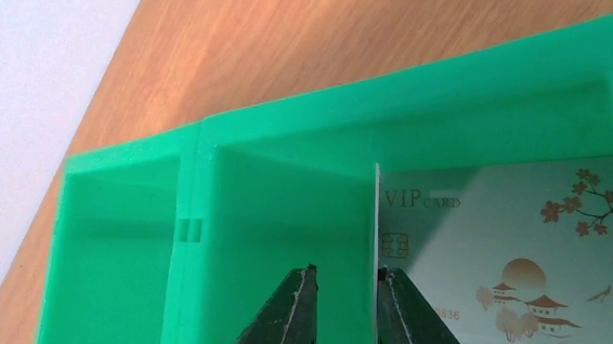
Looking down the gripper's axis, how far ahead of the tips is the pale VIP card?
1.3 inches

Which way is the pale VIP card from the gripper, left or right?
Right

